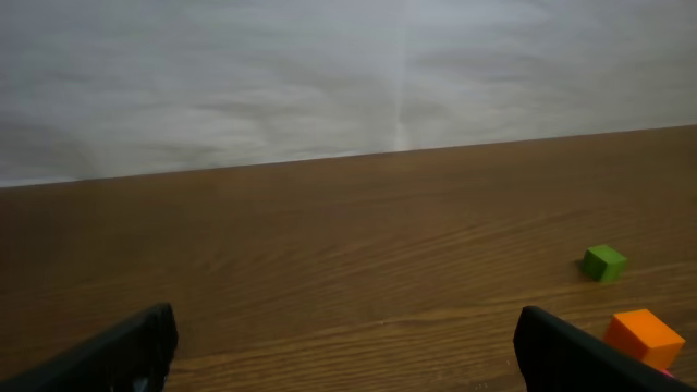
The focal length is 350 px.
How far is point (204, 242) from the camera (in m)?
0.428
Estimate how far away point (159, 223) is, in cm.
46.3
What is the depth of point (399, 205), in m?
0.504
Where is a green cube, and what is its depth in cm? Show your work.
Pixel: (604, 261)
Endpoints: (593, 280), (611, 248)
Size in the image = sqrt((611 - 593)^2 + (280 - 248)^2) = 37 px
Actual size ≈ 4.0 cm
Distance = focal length * actual size / size in the image = 350 * 4.0 / 37 = 37.8 cm
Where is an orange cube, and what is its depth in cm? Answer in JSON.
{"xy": [645, 334], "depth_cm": 21.8}
